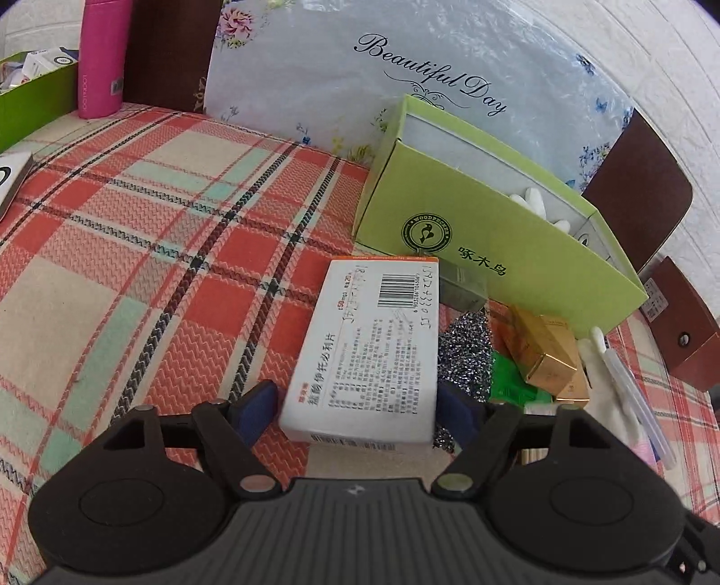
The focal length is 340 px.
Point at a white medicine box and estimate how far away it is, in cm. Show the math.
Location: (369, 356)
Edges: (302, 347), (437, 352)
Span in the image = √((437 − 302)² + (352 − 347)²) = 135 px
Real span ≈ 6.0 cm
Distance = focal length × real span ÷ span in the image = 340 × 6.0 ÷ 135 = 15.1 cm
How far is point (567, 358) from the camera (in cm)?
18.2
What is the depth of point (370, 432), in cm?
12.0
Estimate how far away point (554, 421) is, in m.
0.08
